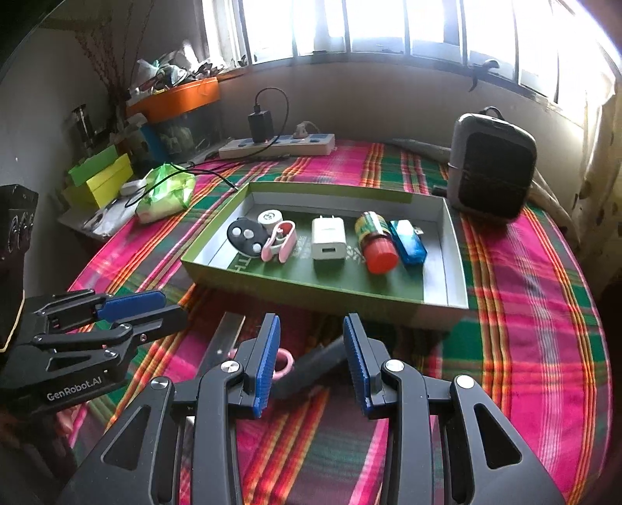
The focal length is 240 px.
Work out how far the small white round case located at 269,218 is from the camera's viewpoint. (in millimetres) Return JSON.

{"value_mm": 253}

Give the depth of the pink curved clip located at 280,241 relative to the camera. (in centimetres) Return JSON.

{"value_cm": 23.5}

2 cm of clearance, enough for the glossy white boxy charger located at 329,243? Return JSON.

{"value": false}

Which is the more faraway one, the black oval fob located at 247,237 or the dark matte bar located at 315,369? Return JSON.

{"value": "black oval fob"}

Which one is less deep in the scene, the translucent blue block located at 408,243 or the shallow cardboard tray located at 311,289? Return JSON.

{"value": "shallow cardboard tray"}

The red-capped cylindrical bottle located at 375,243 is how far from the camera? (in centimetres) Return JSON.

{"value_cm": 19.7}

